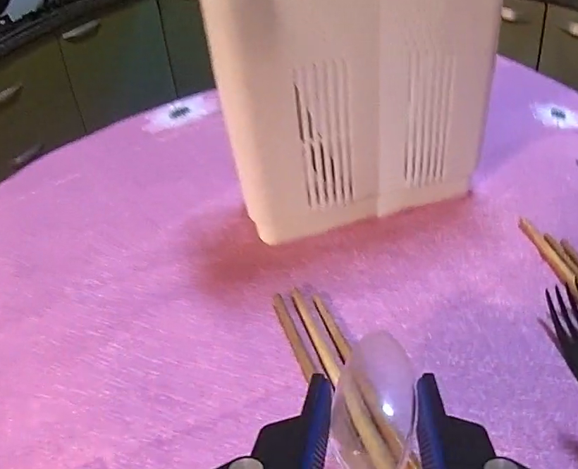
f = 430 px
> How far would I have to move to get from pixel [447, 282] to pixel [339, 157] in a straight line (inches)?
around 3.2 inches
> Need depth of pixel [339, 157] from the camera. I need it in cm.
around 20.8 centimetres
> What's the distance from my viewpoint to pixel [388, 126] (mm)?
around 201 millimetres
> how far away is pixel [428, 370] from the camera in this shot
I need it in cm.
around 16.3 centimetres
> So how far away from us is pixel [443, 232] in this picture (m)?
around 0.224 metres
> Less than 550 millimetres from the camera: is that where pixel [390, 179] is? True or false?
true
